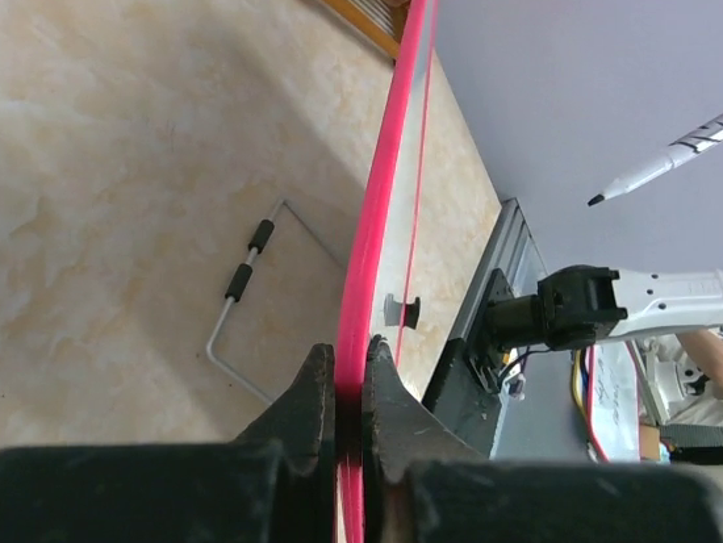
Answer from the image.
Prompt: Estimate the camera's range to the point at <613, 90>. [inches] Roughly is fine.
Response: 29 inches.

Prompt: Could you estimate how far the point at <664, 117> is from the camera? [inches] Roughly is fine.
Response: 29 inches.

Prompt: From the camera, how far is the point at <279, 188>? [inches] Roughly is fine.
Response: 16 inches.

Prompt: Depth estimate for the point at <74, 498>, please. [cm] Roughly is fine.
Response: 3 centimetres.

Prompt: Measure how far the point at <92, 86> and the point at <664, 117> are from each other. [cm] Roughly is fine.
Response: 75 centimetres.

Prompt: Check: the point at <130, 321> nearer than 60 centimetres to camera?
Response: Yes.

